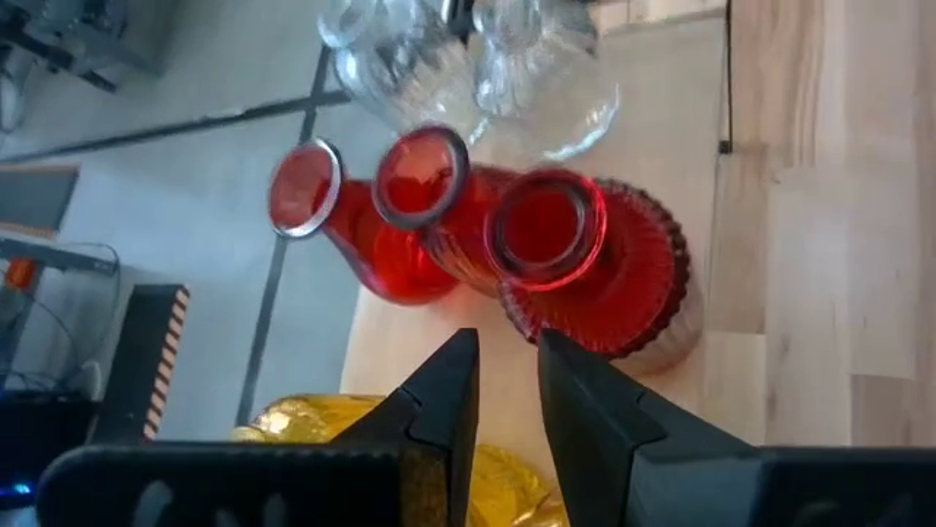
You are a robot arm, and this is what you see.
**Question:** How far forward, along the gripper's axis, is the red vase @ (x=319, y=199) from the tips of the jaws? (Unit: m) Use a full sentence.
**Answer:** The forward distance from the fingertips along the gripper's pointing direction to the red vase @ (x=319, y=199) is 0.093 metres.

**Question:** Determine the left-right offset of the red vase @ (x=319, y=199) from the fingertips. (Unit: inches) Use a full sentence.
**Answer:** Measured sideways from the fingers, the position of the red vase @ (x=319, y=199) is 2.8 inches to the left.

